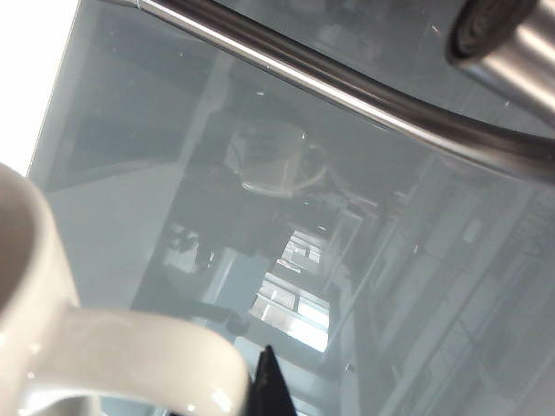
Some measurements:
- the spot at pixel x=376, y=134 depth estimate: 32.1 cm
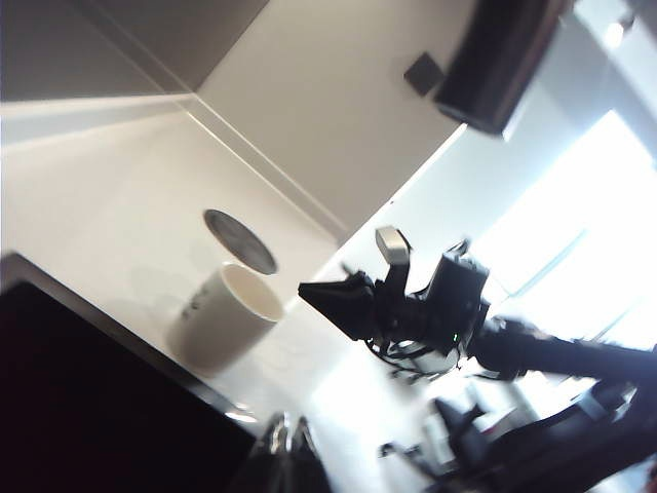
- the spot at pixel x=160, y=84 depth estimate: 123.9 cm
